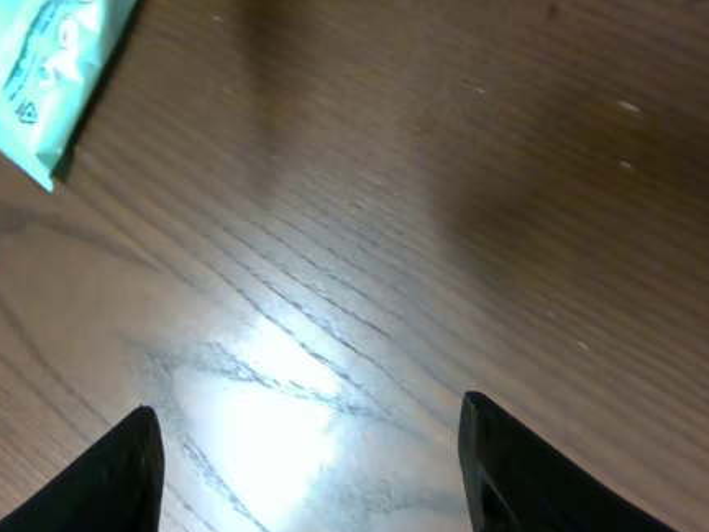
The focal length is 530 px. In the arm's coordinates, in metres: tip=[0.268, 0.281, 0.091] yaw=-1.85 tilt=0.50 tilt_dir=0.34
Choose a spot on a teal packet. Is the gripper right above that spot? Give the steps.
Teal packet: pixel (45, 9)
Going straight down, the gripper lands at: (383, 341)
Offset right in the picture ~ -0.126 m
Offset up in the picture ~ 0.123 m
Picture right, in the arm's axes = (cos(yaw), sin(yaw)) = (cos(-1.85), sin(-1.85)) = (-0.276, -0.961)
Picture up, in the arm's axes = (-sin(yaw), cos(yaw)) = (0.961, -0.276)
Move = offset right * picture right + offset up * picture up = -0.126 * (-0.276, -0.961) + 0.123 * (0.961, -0.276) = (0.153, 0.087) m
Goal = tip + move = (0.268, 0.281) + (0.153, 0.087) = (0.421, 0.368) m
Length of the move = sqrt(0.153**2 + 0.087**2) = 0.176 m
Lined up (within 0.02 m)? 0.176 >= 0.02, so no
